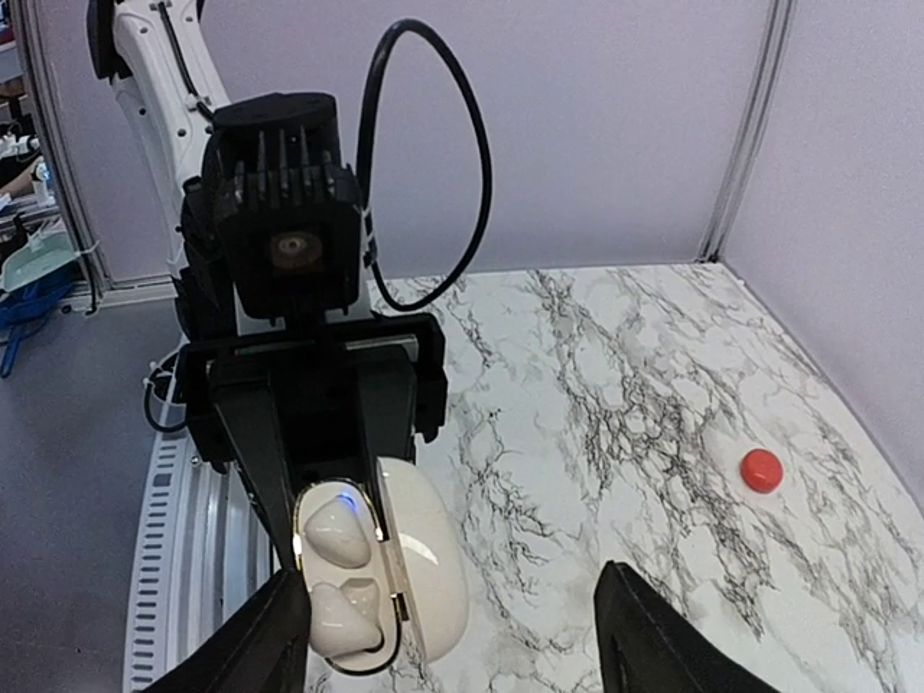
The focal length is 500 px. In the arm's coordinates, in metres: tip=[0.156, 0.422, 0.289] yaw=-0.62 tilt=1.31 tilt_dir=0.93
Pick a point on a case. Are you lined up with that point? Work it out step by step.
Case: pixel (429, 573)
Spot straight below the gripper: (452, 609)
Gap right in the picture ≈ -0.005 m
Gap up in the picture ≈ 0.007 m
Picture right, in the arm's axes = (cos(yaw), sin(yaw)) = (cos(-0.62), sin(-0.62)) = (0.814, -0.581)
Picture up, in the arm's axes = (-sin(yaw), cos(yaw)) = (0.581, 0.814)
Move = gap right × picture right + gap up × picture up = -0.005 × (0.814, -0.581) + 0.007 × (0.581, 0.814) = (0.000, 0.009) m
New position = tip + move = (0.156, 0.422) + (0.000, 0.009) = (0.156, 0.431) m
Length of the move = √(0.000² + 0.009²) = 0.009 m
Lined up (within 0.02 m)? 0.009 < 0.02, so yes
